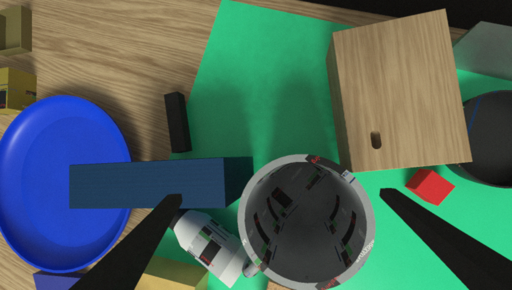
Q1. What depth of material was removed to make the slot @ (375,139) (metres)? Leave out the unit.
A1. 0.015

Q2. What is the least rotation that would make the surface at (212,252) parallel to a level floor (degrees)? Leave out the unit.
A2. 14

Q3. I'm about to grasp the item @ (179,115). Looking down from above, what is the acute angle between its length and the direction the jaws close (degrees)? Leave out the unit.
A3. 82

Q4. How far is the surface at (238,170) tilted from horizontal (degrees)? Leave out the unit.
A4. 90

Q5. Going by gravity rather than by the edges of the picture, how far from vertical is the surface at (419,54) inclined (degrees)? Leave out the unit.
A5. 90

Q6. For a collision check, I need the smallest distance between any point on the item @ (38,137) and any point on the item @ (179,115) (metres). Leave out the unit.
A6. 0.053

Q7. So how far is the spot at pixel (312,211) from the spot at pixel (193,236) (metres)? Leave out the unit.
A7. 0.130

